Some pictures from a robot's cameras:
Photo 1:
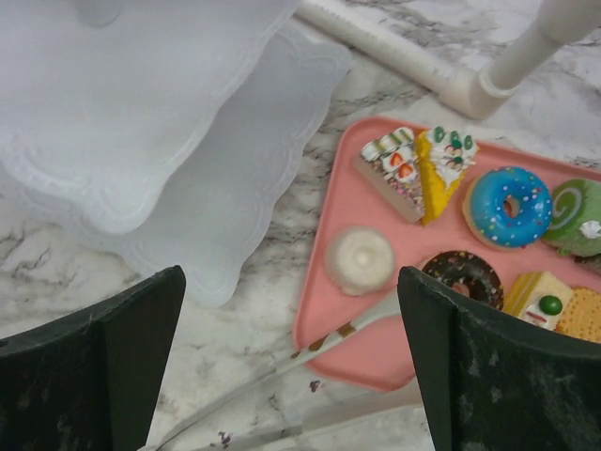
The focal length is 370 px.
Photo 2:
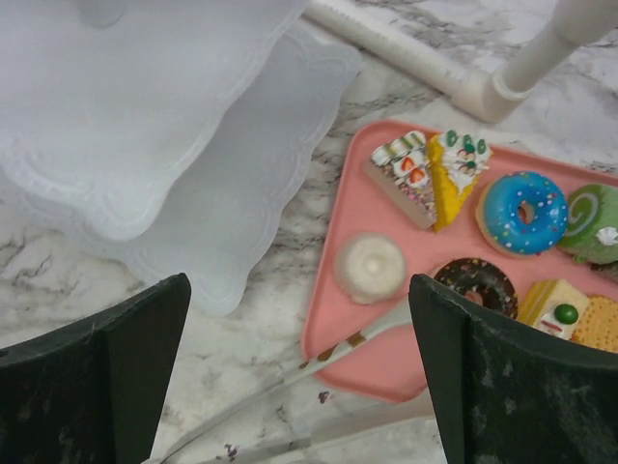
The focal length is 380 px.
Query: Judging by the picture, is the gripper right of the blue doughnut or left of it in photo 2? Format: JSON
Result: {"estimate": "left"}
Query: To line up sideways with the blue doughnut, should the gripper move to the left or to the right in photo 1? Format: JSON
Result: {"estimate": "right"}
